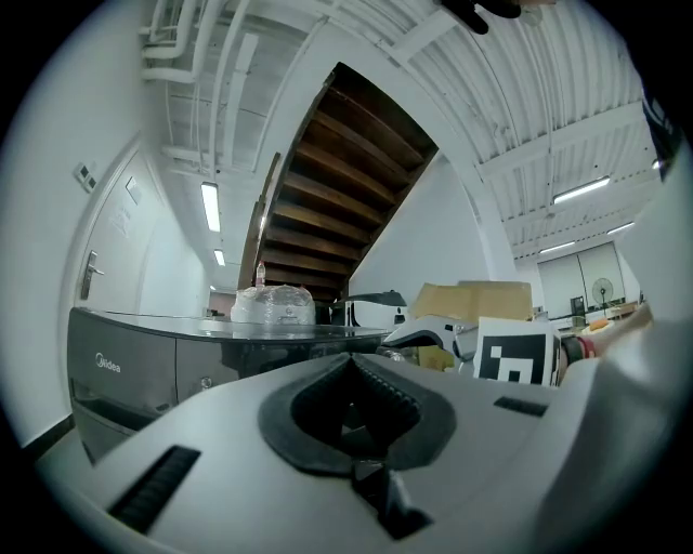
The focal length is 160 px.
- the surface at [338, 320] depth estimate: 1.47 metres.
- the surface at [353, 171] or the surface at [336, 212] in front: The surface at [353, 171].
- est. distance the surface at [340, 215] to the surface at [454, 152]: 1.33 metres.
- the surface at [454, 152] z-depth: 1.19 metres.
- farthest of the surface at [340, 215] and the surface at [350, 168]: The surface at [340, 215].
